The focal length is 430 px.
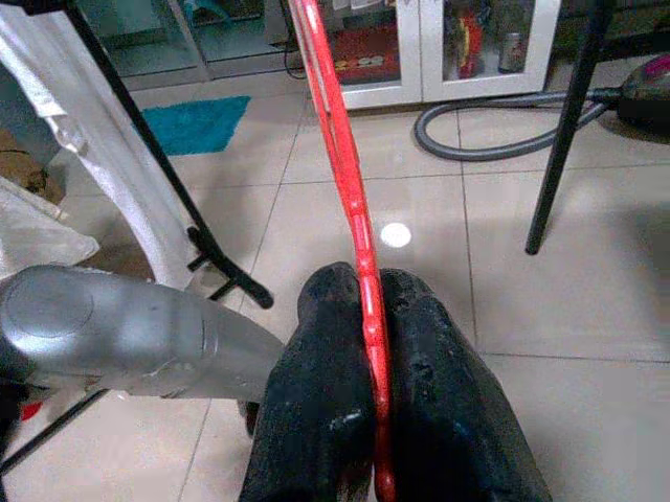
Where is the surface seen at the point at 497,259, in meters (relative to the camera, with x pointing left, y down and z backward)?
(-0.362, 0.030, -0.930)

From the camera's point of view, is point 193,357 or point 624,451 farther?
point 624,451

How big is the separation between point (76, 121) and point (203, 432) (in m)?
0.600

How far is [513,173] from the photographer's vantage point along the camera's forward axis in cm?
109.3

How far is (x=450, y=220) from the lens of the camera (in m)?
1.031

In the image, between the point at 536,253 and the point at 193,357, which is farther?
the point at 536,253

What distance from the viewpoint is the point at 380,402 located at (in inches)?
2.49

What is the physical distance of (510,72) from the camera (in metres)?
1.241

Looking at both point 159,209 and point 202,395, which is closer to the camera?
point 202,395

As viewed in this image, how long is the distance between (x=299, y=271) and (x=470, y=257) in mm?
400

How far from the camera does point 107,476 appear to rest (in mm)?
814

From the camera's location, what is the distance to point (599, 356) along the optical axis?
76.8cm

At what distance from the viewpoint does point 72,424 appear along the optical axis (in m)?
0.903

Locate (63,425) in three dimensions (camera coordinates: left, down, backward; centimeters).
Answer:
(58.0, 38.5, -90.5)

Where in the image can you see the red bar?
(341, 157)

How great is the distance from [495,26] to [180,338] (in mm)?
1231

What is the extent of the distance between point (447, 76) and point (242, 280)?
86.6 centimetres

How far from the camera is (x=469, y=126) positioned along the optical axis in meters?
1.264
